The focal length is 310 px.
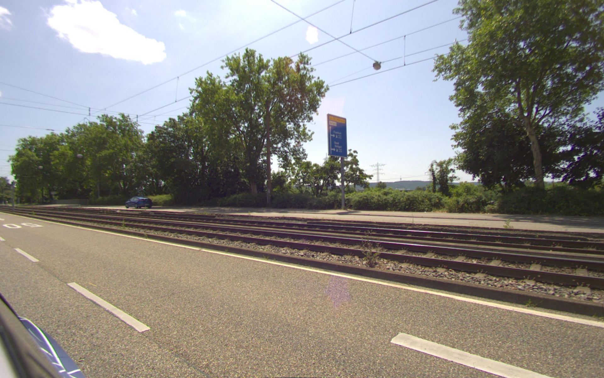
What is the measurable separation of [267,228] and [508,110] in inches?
898

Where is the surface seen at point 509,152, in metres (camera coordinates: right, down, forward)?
(14.14, -2.29, 20.87)

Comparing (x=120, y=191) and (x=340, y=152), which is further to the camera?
(x=120, y=191)

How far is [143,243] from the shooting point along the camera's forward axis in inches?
409

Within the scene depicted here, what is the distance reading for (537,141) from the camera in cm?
2034

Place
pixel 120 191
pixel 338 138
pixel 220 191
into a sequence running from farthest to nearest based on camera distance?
pixel 120 191
pixel 220 191
pixel 338 138

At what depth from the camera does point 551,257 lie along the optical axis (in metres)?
6.55

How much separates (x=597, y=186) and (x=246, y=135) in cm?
2827

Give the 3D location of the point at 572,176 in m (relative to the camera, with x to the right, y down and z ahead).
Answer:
(17.90, -0.74, 20.44)

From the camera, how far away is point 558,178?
68.3ft

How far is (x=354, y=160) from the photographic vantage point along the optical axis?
1460 inches

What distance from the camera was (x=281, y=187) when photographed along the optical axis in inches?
1532

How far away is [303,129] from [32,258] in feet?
112

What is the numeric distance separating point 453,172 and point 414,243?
22.6 meters

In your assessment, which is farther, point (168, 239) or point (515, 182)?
point (515, 182)

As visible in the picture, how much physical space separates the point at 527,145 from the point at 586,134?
12.1 feet

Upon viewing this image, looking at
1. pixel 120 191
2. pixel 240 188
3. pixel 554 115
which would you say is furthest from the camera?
pixel 120 191

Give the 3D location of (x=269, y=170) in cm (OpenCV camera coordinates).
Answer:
(-294, -184, 3353)

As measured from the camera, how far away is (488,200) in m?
21.1

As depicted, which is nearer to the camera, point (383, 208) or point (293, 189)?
point (383, 208)

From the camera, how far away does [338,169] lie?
3591 cm

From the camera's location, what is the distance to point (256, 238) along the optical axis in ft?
36.9

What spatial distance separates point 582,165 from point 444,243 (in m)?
18.5
